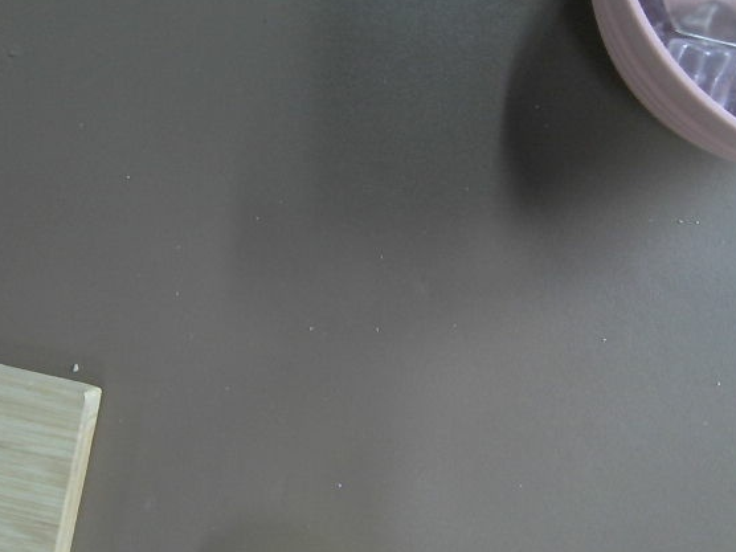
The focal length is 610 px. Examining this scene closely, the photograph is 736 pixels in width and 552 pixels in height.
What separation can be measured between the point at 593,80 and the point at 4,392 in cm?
32.4

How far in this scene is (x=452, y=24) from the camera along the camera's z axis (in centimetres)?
30.7

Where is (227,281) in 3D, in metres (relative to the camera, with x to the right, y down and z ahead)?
(-0.070, 0.003, 0.307)

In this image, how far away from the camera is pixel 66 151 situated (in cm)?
31.0

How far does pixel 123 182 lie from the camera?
309mm

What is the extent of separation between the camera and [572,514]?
30.0 cm

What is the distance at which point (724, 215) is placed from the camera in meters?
0.302

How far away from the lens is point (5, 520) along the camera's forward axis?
29.1 cm

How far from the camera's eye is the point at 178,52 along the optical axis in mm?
310

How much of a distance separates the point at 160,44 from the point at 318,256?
0.435ft

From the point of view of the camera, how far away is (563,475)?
30.0 cm

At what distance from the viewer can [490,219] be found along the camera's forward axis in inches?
11.98

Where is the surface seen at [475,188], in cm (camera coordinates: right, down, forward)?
(5.4, -4.3, 30.5)

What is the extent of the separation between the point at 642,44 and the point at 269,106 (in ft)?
0.570

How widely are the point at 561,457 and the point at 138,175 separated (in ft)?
0.832

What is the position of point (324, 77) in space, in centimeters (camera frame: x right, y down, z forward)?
(-2.1, -9.9, 30.8)

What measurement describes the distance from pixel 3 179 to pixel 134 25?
0.102 metres

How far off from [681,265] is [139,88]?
28.4 cm
